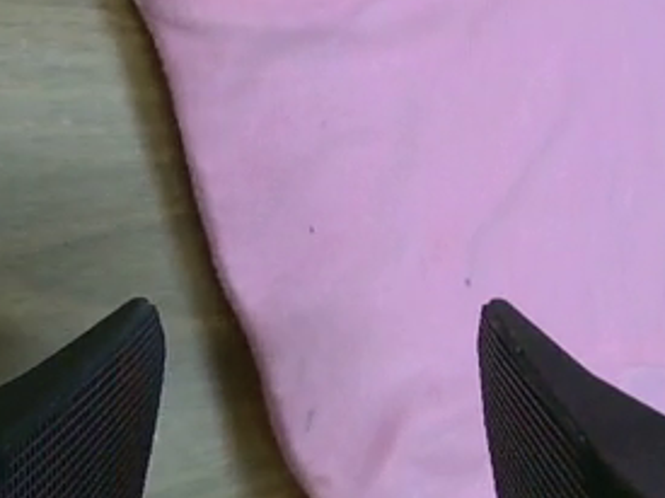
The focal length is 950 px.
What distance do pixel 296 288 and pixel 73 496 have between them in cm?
10.2

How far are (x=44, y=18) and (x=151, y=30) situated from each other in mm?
21

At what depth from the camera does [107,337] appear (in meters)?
0.128

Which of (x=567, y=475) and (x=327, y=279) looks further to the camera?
(x=327, y=279)

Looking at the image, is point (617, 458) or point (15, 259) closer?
point (617, 458)

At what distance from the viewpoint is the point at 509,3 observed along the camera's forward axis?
247mm

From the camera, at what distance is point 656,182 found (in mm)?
298

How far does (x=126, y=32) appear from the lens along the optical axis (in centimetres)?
17.6

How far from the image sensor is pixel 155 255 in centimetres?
18.3

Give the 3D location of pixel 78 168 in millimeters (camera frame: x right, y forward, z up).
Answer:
(-46, 171, 15)

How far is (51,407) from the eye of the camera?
101 mm

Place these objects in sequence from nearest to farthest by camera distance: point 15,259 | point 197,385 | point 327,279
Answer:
point 15,259, point 197,385, point 327,279

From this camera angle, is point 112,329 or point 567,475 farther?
point 112,329

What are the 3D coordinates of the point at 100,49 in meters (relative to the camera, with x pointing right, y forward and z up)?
(-0.042, 0.173, 0.037)

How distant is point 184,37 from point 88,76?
0.80 inches

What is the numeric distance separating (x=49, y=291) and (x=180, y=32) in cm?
5.4

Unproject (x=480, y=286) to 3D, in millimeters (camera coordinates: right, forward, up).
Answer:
(38, 246, -10)

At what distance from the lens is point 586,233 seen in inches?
10.80

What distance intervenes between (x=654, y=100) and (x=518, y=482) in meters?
0.209

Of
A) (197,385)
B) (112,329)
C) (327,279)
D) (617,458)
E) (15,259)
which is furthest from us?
(327,279)

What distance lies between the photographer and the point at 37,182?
0.166 metres

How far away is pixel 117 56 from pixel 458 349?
0.115 meters

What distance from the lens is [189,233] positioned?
18.8cm
